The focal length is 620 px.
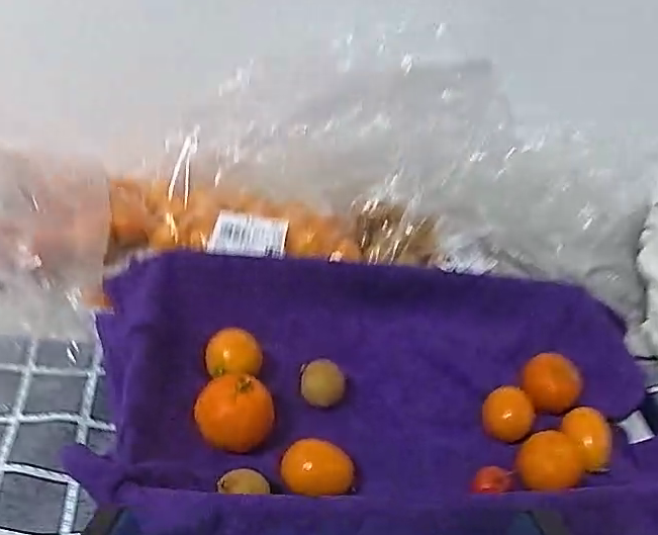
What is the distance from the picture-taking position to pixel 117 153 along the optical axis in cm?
52.2

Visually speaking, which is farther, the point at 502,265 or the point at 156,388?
the point at 502,265

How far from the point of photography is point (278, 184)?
0.512 metres

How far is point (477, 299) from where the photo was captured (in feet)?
1.494

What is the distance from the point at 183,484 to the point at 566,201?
42.4 centimetres

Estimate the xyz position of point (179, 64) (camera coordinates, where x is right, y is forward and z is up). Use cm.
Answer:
(-12.6, 50.5, 17.7)

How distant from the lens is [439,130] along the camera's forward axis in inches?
21.12

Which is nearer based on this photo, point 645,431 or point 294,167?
point 645,431

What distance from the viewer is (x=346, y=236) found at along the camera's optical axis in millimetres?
507

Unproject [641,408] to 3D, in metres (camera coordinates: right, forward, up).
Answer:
(0.215, 0.381, -0.091)

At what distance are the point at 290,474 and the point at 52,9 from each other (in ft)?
1.387

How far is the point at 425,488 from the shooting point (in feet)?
1.047

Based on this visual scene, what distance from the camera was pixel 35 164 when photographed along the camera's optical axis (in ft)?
1.453

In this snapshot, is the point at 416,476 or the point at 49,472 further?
the point at 416,476

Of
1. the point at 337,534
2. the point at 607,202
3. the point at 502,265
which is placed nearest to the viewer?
the point at 337,534

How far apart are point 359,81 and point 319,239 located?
143mm

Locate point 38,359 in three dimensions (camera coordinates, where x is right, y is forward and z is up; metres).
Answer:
(-0.180, 0.353, -0.053)

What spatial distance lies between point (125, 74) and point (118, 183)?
9.6cm

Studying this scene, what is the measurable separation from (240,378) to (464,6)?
0.389 meters

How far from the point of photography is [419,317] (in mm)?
448

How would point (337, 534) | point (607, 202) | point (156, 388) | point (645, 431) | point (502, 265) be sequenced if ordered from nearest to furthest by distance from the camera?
point (337, 534), point (156, 388), point (645, 431), point (502, 265), point (607, 202)

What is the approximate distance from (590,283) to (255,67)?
1.155 feet

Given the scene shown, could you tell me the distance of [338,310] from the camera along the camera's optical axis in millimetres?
437
